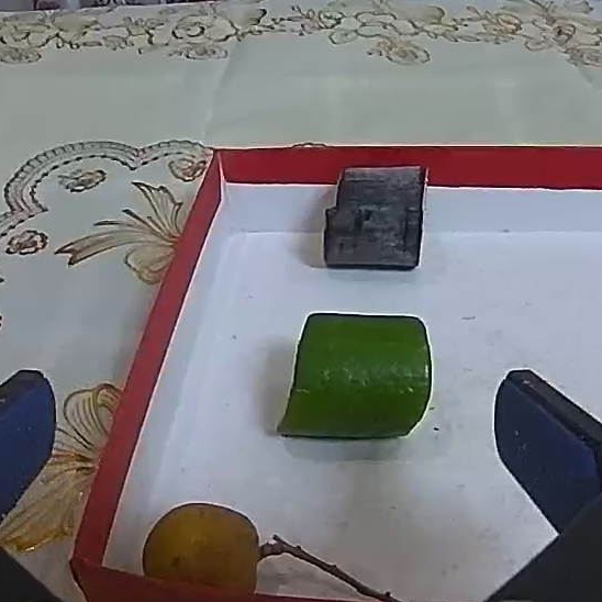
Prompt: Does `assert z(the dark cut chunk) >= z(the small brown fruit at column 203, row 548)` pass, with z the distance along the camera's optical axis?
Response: yes

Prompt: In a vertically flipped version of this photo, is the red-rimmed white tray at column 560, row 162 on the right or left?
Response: right

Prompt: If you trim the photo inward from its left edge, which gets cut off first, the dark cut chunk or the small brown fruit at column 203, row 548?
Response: the small brown fruit

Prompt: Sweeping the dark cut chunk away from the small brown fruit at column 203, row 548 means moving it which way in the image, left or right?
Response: right

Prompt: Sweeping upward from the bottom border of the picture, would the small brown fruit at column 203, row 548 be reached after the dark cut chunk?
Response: no

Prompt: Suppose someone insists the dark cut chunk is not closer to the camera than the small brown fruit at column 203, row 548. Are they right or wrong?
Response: right

